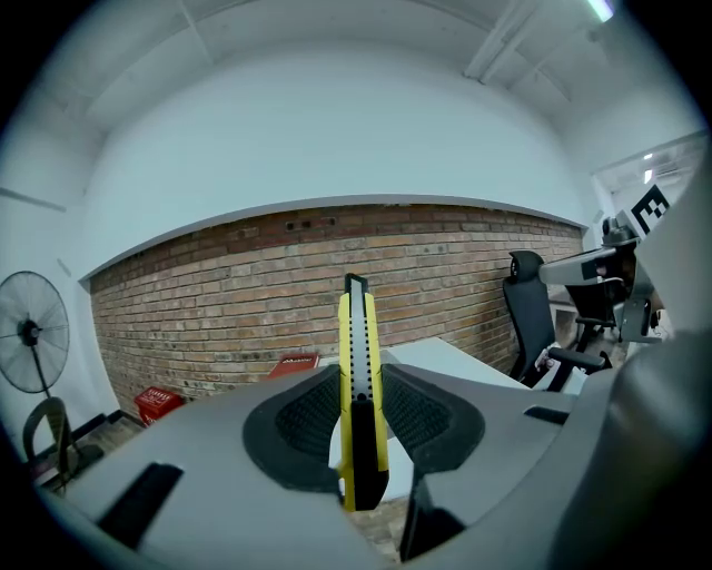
- distance camera to the point at (415, 386): 7.4 cm
- upright yellow utility knife visible: true
- true distance the point at (314, 133) to the point at (333, 418): 86.9 cm
